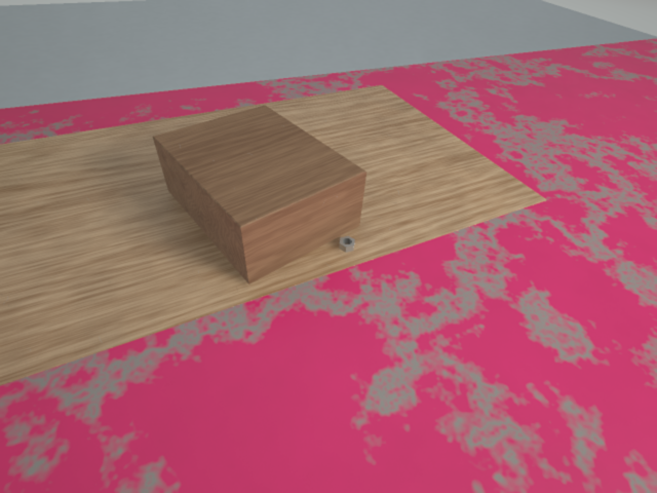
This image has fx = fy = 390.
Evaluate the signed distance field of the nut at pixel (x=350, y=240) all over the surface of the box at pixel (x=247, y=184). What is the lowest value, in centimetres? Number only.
0.6

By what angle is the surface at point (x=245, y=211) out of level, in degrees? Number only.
0

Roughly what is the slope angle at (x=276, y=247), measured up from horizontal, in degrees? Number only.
90

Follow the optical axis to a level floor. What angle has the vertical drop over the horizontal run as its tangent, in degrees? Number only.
44

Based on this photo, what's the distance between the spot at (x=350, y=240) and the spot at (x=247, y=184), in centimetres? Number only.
10.1

